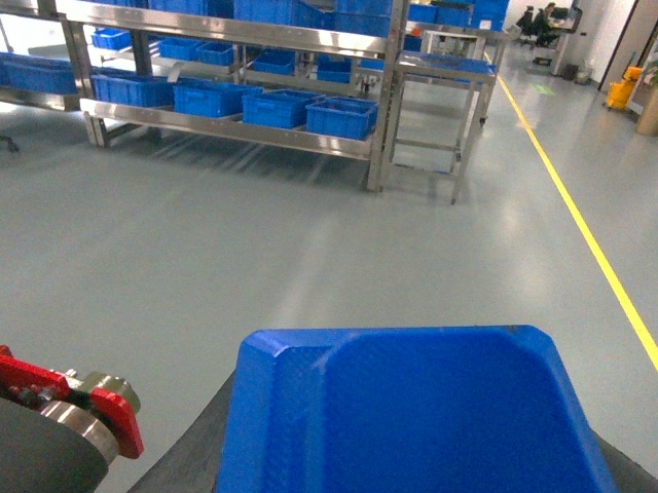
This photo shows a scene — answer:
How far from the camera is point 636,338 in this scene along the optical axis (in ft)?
5.590

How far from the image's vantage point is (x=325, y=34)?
207.9 centimetres

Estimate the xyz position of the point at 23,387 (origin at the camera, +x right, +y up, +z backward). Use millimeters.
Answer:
(-311, -130, -409)

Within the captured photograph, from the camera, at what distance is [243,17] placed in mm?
2183

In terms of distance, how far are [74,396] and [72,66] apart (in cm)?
286.4

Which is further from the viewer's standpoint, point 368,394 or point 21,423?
point 21,423

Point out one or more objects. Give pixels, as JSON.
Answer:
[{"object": "bottom shelf", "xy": [227, 133]}]

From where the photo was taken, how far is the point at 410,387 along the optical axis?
0.213ft

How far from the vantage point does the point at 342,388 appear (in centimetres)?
6.2

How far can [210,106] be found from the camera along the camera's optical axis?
98.65 inches

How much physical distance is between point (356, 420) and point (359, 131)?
2403mm

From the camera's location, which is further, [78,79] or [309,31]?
[78,79]

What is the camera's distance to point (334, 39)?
208.9 centimetres

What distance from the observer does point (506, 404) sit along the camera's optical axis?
6.3 cm

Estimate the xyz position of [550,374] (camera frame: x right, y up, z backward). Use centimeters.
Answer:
(3.2, -1.8, -6.3)

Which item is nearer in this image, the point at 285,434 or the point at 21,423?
the point at 285,434

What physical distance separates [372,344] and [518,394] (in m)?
0.023

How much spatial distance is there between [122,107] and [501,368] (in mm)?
2951
